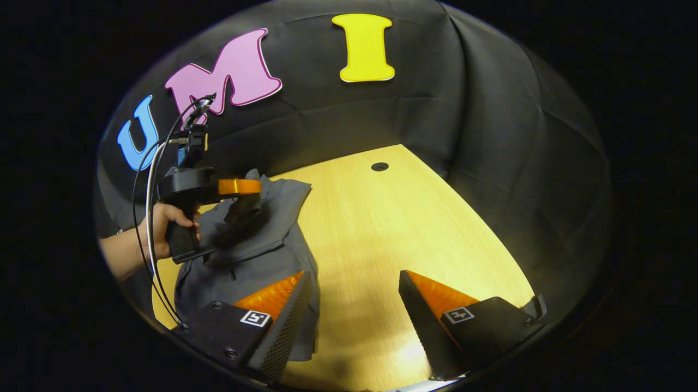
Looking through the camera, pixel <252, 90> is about 31.1 centimeters away.
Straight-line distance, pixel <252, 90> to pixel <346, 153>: 40.4 centimeters.
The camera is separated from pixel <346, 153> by 61.3 centimeters.
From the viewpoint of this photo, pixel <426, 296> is 9.2 centimeters away.
